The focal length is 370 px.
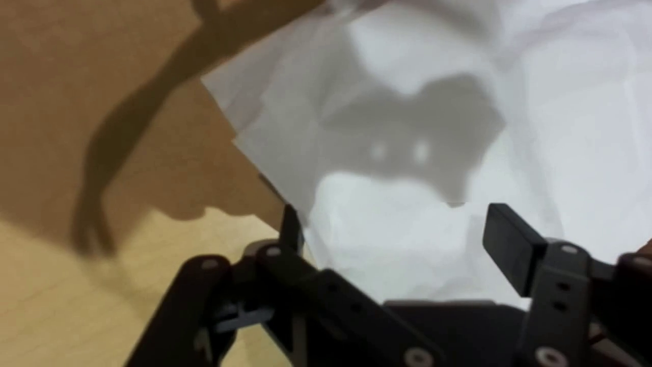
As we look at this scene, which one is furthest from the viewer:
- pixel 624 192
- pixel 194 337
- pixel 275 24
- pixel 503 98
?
pixel 624 192

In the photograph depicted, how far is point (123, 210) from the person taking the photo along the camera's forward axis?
151 mm

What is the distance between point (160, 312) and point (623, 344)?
0.431 feet

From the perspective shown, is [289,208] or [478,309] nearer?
[478,309]

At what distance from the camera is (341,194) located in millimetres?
166

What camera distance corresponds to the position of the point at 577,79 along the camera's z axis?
17.1 centimetres

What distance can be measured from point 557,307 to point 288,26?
0.123 m

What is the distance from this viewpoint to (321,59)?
14.3 cm

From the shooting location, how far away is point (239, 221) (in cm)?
16.4

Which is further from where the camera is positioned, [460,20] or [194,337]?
[460,20]

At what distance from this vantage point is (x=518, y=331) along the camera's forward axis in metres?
0.088

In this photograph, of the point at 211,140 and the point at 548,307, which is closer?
the point at 548,307

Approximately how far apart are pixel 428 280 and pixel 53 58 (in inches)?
7.33

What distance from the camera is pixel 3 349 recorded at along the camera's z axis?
15.9 centimetres

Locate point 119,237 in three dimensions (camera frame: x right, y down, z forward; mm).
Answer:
(-86, 22, 154)

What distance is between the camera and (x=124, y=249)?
0.156 m

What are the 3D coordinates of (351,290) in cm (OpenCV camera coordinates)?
(0.6, 2.6, 9.3)

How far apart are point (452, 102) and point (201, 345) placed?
0.437ft

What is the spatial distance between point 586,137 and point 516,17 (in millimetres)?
74

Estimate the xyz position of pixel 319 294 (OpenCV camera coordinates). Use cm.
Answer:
(-0.2, 2.7, 9.1)

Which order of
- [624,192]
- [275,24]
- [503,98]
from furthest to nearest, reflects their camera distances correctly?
[624,192] > [503,98] > [275,24]

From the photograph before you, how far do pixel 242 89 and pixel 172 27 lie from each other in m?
0.031

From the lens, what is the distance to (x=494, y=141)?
6.80 inches
